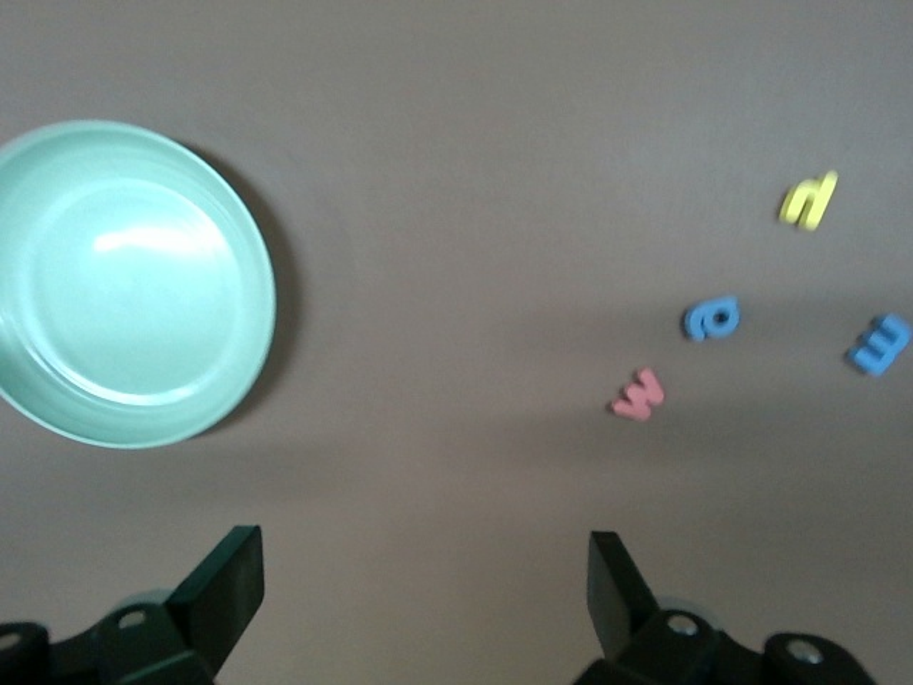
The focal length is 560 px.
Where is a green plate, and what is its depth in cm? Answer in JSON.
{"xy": [137, 288], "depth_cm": 35.6}
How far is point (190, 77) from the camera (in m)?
0.341
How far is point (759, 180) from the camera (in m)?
0.358
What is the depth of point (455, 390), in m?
0.375
